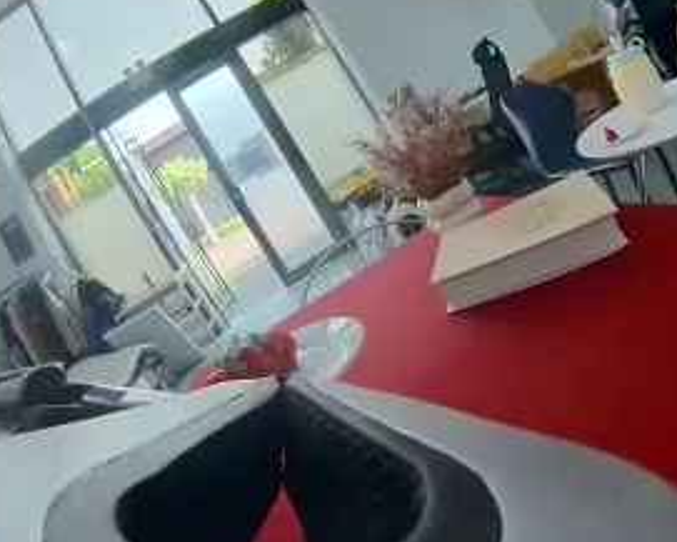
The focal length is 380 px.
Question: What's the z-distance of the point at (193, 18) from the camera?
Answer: 3.08 meters

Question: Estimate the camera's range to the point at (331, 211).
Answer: 3.73 meters

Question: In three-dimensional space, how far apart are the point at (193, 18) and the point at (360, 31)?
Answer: 1.73 meters

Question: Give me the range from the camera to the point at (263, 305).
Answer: 3.74 meters

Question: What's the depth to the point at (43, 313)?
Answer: 2.72 meters

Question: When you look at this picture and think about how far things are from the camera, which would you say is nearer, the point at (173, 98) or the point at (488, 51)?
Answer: the point at (488, 51)

